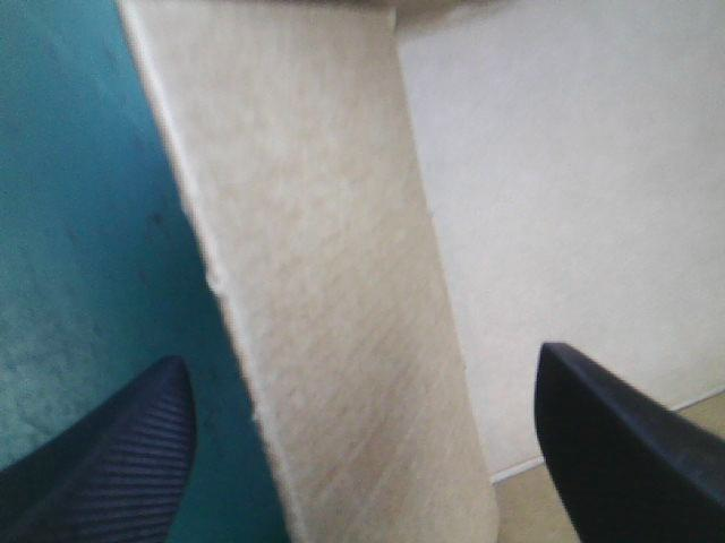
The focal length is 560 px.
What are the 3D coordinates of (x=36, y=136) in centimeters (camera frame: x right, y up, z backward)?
(-9.9, 3.3, -17.5)

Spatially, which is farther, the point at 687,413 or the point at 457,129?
the point at 687,413

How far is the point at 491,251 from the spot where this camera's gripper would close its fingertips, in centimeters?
10.2

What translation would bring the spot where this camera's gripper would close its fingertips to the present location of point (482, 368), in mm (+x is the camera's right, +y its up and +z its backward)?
(45, -16, -93)

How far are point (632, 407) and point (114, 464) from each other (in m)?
0.08

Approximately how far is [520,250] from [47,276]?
6.41 inches

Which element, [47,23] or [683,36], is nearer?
[47,23]

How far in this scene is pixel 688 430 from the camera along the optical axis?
8.2cm

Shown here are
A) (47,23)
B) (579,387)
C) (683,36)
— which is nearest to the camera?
(579,387)

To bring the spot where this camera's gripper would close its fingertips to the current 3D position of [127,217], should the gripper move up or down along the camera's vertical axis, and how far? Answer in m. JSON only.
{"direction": "up", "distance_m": 0.040}

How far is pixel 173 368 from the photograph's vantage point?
10.8 centimetres

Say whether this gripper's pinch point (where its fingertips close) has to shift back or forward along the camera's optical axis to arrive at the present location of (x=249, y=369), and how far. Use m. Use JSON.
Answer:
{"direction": "back", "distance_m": 0.031}

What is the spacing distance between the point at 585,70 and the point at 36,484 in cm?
19.8

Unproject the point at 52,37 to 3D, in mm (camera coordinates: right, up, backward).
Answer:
(-92, 63, -172)

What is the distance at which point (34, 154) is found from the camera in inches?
6.90

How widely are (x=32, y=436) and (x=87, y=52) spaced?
0.13 m

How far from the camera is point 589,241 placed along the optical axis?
213mm

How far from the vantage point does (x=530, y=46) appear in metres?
0.19

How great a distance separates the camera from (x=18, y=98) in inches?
6.78

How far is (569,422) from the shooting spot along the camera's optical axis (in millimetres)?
103

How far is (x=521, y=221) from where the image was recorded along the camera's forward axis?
0.677 ft

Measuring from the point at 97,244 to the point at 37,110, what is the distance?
0.146 ft

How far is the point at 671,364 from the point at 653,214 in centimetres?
6.4

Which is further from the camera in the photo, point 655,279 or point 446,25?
point 655,279

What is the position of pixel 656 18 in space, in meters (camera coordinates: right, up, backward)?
(0.105, 0.080, -0.200)

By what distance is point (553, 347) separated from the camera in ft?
0.37

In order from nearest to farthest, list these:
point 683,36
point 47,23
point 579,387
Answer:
point 579,387
point 47,23
point 683,36
